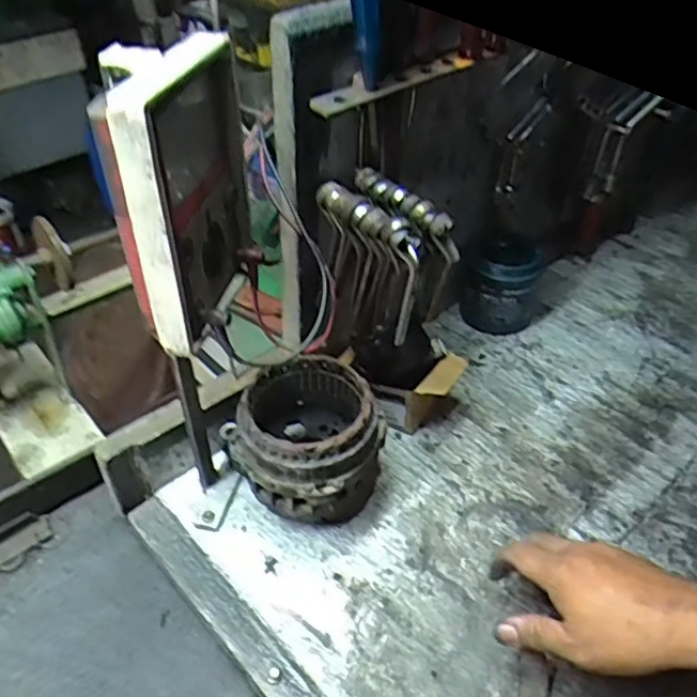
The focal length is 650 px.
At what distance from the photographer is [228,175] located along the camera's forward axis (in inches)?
18.40

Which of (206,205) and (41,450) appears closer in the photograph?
(206,205)

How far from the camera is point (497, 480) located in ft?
2.195

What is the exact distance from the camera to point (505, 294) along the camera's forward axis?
0.793 m

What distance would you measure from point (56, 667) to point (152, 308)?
0.354m

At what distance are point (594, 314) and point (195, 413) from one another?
0.554 meters

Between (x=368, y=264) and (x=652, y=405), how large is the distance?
400mm

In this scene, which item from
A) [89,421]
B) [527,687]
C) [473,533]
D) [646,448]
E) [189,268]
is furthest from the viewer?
[89,421]

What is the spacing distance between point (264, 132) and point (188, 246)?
18.1 cm

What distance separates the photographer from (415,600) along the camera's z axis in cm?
57.3

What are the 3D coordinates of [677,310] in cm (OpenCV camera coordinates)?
(43.6, -5.0, 86.7)

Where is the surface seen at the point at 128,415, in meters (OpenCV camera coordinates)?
(-0.576, 0.175, 1.712)

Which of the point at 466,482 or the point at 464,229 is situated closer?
the point at 466,482

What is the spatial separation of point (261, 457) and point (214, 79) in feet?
0.979

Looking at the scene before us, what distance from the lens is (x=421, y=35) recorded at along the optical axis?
57.4 centimetres

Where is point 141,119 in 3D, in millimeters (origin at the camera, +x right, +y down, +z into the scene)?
(-108, -119, 340)

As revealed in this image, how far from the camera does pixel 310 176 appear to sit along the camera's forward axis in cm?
56.2

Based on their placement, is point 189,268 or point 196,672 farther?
point 196,672

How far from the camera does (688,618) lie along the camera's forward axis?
433mm

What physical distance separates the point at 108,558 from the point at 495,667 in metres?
0.377

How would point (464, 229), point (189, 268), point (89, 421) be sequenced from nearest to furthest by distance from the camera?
point (189, 268) → point (464, 229) → point (89, 421)

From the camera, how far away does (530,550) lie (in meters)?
0.517

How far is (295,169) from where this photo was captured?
0.552m
